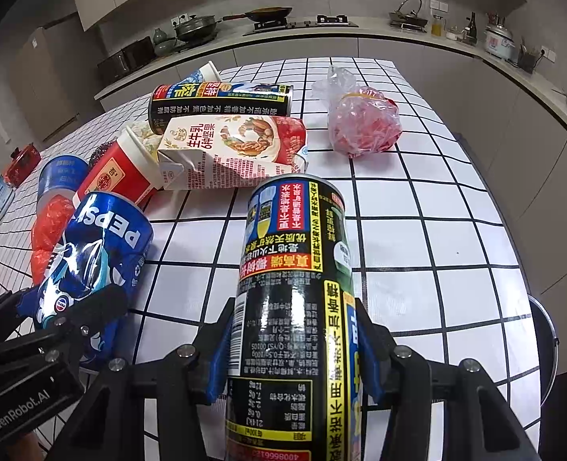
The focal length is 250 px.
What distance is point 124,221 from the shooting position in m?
0.13

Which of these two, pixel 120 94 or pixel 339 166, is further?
pixel 120 94

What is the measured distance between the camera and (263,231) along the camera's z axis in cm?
10.0

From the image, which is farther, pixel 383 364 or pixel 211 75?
pixel 211 75

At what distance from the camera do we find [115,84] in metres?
1.39

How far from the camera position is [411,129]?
0.22 metres

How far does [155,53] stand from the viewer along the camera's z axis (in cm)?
149.0

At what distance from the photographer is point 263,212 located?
0.11m

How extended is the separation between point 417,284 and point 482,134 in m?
1.77

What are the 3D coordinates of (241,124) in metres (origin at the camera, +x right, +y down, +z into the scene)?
(-0.032, -0.081, 0.174)

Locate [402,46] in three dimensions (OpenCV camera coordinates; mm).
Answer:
(714, -1148, 1053)

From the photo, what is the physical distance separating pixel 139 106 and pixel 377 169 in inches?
20.73

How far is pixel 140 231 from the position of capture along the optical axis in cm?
13.8

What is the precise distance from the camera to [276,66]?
39.9 centimetres

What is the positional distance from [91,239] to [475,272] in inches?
9.22

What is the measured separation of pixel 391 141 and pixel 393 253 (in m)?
0.09

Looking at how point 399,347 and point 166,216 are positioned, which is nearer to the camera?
point 399,347

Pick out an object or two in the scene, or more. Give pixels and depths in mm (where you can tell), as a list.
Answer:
- dark steel-wool scourer (100, 150): 199 mm
- red paper cup (119, 177): 160 mm
- crumpled white milk carton (230, 153): 161 mm
- blue paper tub (61, 175)
